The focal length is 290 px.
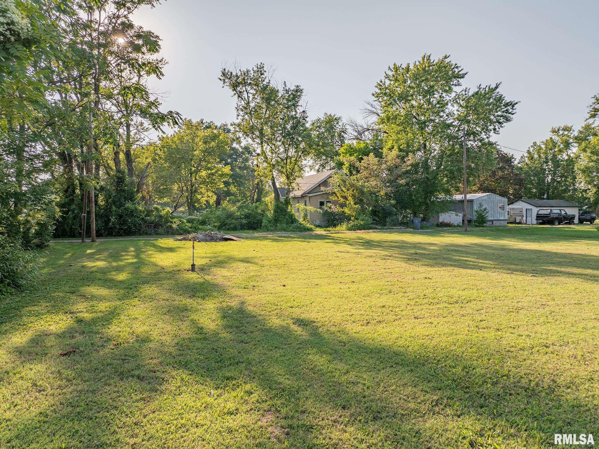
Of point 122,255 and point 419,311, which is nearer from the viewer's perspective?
point 419,311

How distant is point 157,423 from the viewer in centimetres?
204

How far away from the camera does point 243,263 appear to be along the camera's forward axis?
826 centimetres

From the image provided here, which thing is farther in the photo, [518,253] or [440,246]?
[440,246]

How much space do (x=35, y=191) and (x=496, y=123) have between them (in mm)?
32493

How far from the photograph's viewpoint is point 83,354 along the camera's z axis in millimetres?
2984

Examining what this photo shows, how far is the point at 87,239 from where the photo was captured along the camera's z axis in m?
14.8

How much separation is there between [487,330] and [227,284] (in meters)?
4.40

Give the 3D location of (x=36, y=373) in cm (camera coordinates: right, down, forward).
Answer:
(-237, 134, 263)

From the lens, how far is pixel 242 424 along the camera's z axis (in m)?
2.05

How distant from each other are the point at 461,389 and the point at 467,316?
1.87 meters

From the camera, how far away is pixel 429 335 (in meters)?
3.46

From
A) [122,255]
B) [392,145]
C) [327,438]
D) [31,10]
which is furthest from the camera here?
[392,145]

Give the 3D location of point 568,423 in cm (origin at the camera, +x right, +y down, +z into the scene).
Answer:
(190, 141, 207)

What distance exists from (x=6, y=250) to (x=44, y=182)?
695 centimetres

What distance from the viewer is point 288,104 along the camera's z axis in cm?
2131

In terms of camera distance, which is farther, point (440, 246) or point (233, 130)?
point (233, 130)

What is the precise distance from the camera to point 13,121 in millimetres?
4152

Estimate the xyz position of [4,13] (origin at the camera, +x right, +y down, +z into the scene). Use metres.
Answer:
(-3.43, -2.45, 3.40)

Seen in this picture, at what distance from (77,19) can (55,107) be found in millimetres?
4298

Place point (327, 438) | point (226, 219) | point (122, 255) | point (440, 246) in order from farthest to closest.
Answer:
1. point (226, 219)
2. point (440, 246)
3. point (122, 255)
4. point (327, 438)

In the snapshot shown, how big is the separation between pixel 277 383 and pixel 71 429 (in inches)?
57.2

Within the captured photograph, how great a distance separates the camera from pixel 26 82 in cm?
324
